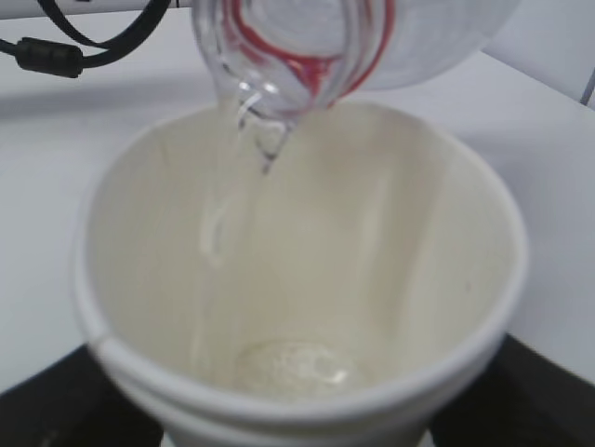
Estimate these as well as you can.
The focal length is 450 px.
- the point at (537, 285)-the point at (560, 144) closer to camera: the point at (537, 285)
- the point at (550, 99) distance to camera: 18.4 inches
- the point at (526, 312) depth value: 9.0 inches
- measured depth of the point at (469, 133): 15.7 inches
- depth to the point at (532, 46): 19.7 inches
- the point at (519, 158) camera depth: 14.2 inches
